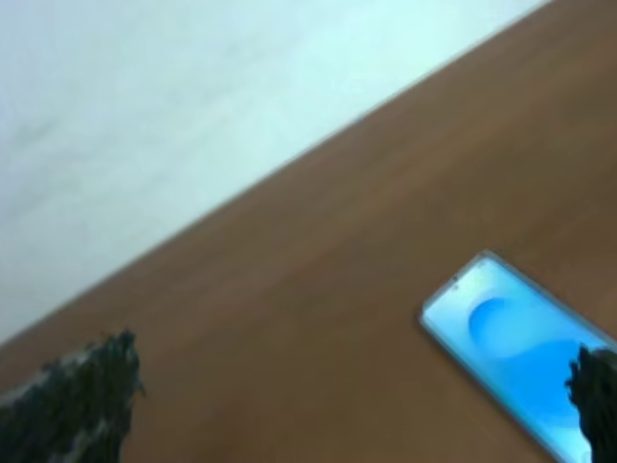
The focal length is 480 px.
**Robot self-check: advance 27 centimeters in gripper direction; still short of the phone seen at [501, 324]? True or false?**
false

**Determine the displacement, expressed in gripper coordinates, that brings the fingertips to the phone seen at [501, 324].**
9.6 centimeters right; 15.2 centimeters down; 19.0 centimeters forward

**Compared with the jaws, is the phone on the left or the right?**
right

